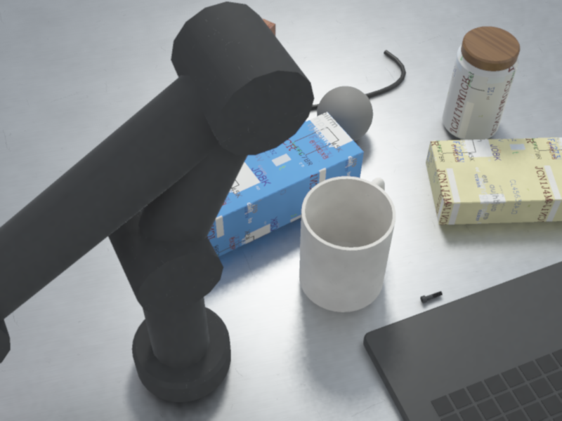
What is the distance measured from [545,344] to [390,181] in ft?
0.836

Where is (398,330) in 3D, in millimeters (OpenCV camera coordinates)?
(116, 118, 777)

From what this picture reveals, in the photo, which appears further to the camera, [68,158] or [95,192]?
[68,158]

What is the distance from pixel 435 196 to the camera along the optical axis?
0.883 m

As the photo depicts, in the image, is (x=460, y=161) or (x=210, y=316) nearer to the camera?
(x=210, y=316)

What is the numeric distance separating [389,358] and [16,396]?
0.355 meters

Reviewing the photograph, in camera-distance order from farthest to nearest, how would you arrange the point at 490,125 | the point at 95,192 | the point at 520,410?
the point at 490,125, the point at 520,410, the point at 95,192

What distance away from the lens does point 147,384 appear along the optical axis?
0.731 metres

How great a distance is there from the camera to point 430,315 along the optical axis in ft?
2.587

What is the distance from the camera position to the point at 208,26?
511mm

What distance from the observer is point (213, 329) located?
2.462 ft

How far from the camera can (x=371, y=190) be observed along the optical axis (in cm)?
77.3

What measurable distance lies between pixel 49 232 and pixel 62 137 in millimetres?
436

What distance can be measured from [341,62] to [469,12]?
0.702 ft

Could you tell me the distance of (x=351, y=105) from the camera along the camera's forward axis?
2.956ft

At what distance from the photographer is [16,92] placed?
100.1cm

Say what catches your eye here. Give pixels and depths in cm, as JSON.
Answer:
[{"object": "bolt", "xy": [430, 297], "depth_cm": 80.9}, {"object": "ball", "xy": [348, 110], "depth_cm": 90.0}]

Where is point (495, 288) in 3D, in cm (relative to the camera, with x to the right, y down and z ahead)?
(22.0, 7.9, 80.9)
